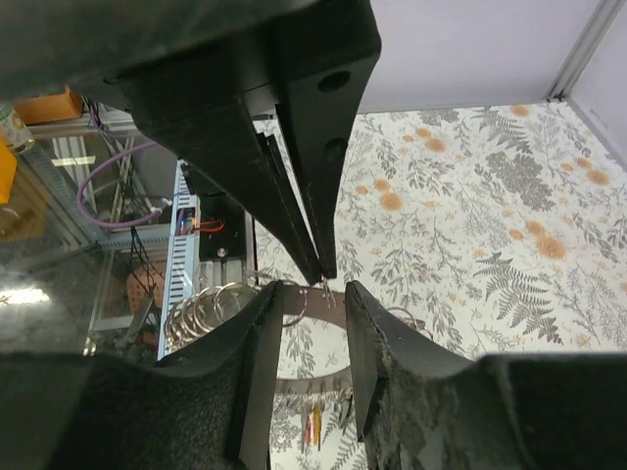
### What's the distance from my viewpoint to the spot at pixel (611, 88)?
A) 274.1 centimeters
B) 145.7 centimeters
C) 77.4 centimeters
C) 77.4 centimeters

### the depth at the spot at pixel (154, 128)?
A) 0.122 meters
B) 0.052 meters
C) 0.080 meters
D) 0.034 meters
C) 0.080 meters

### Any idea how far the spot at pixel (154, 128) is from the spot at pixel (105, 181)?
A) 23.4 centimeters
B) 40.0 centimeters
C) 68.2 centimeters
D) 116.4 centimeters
C) 68.2 centimeters

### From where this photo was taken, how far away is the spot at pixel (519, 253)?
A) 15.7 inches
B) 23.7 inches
B) 23.7 inches

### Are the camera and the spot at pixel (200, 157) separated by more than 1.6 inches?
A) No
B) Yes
B) Yes

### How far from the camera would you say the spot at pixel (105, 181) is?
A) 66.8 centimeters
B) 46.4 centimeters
A) 66.8 centimeters

